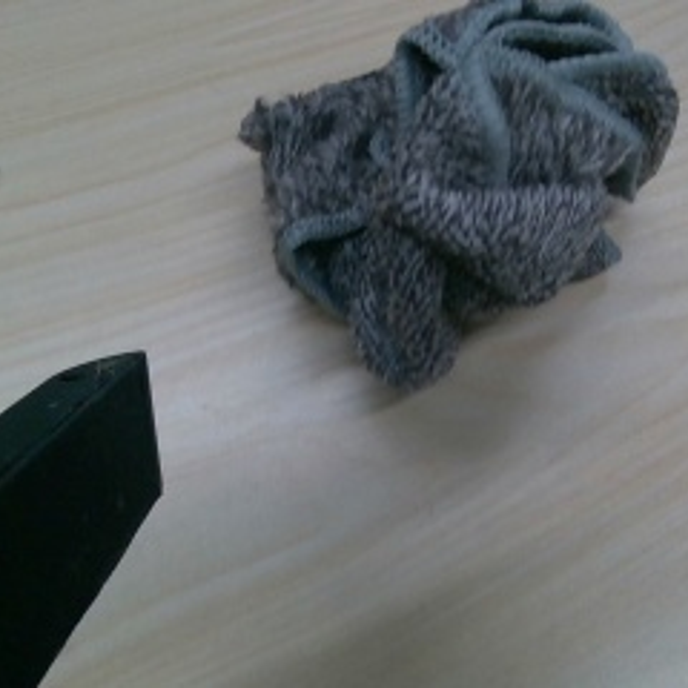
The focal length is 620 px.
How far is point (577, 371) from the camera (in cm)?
17.9
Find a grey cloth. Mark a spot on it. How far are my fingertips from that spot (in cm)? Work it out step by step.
Where the fingertips would meet: pixel (454, 385), depth ≈ 11.4 cm
Grey cloth: pixel (454, 164), depth ≈ 11.9 cm
Ahead = object depth - fingertip depth = 11.9 - 11.4 = 0.5 cm
Right of the fingertips ≈ 0.1 cm
Down from the fingertips ≈ -4.2 cm
Distance = sqrt(ahead^2 + right^2 + down^2) = sqrt(0.5^2 + 0.1^2 + (-4.2)^2) = 4.2 cm
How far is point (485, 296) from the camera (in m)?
0.14
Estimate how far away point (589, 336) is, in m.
0.18
